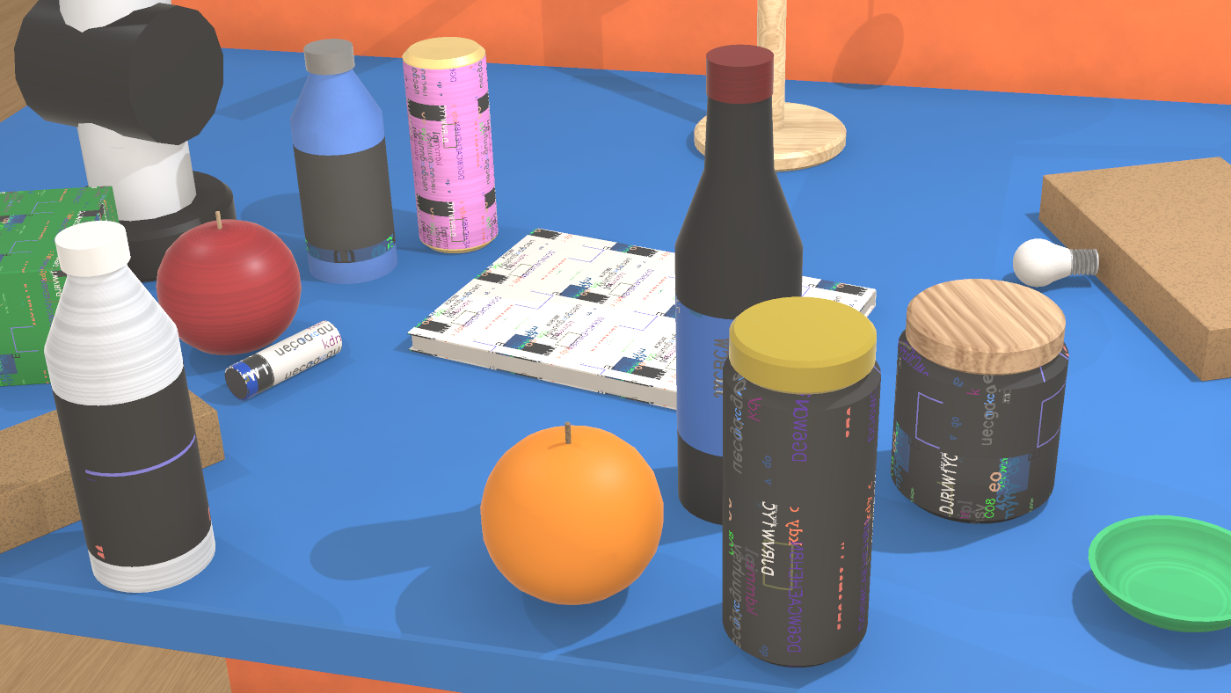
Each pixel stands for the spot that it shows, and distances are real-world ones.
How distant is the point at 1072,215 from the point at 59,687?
1.35 metres

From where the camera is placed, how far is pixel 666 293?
39.99 inches

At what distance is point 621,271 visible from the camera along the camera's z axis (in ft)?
3.43

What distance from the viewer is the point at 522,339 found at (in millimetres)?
969

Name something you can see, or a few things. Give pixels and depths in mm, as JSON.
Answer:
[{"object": "bottle", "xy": [126, 419], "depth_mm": 740}, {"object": "can", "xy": [451, 143], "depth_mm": 1061}]

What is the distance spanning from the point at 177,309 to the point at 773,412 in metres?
0.43

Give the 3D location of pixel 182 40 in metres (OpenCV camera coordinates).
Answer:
(-0.271, -0.192, 1.041)

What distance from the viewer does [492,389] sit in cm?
94.3

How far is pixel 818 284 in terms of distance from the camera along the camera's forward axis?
1020 mm

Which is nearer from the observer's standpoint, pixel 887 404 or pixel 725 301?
pixel 725 301

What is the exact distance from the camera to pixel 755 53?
2.411ft

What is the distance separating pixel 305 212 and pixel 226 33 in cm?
49.9

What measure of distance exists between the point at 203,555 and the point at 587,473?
0.20 m

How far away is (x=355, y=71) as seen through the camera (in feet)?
4.69

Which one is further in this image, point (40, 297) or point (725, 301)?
point (40, 297)

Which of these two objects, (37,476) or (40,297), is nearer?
(37,476)

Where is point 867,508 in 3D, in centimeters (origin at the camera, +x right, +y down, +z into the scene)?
(10.5, 6.8, 69.3)

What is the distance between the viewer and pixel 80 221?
98.7 cm
